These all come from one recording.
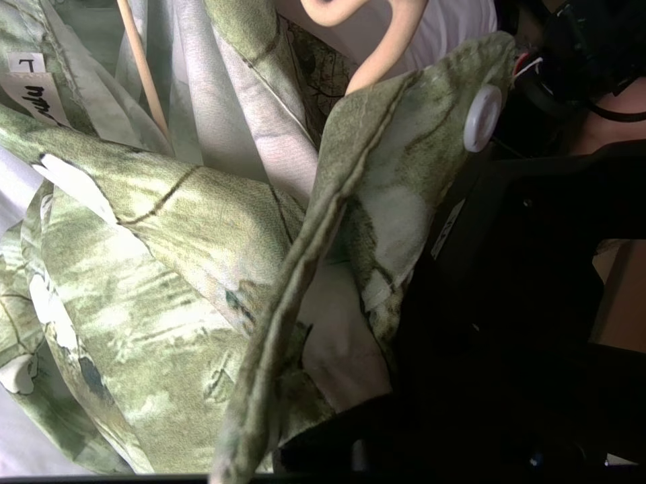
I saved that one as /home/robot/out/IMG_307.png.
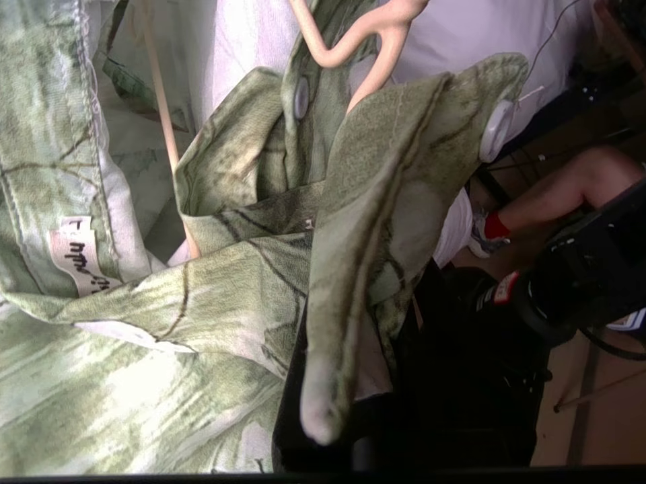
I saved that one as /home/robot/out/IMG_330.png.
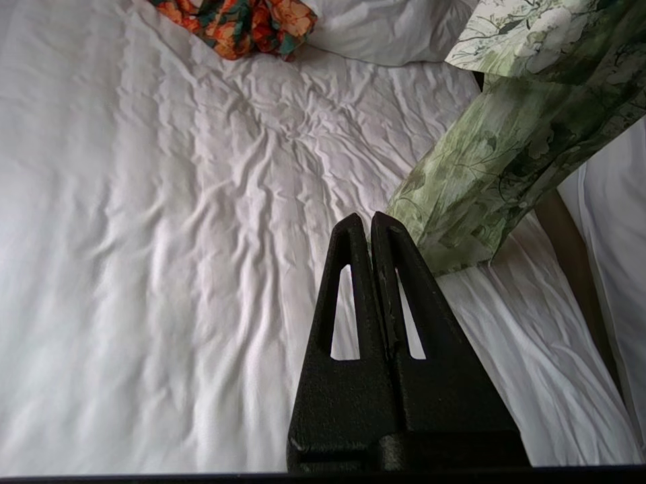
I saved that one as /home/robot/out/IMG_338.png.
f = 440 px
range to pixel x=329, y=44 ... 1054 mm.
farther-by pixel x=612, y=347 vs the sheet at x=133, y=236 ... 706 mm.
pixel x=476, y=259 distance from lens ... 797 mm.
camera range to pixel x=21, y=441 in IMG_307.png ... 269 mm.
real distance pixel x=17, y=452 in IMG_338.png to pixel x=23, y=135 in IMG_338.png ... 446 mm.
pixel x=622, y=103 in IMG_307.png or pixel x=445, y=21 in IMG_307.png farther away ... Pixel x=445, y=21 in IMG_307.png.
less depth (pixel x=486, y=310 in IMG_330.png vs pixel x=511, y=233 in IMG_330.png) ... Pixel x=486, y=310 in IMG_330.png.
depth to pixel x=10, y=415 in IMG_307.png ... 269 mm.
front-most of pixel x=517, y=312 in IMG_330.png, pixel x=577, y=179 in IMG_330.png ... Pixel x=517, y=312 in IMG_330.png.
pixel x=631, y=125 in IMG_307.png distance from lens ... 388 mm.
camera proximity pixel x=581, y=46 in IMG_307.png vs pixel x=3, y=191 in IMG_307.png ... Pixel x=3, y=191 in IMG_307.png.
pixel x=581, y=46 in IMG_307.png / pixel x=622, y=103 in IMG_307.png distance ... 71 mm.
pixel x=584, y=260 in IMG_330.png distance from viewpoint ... 352 mm.
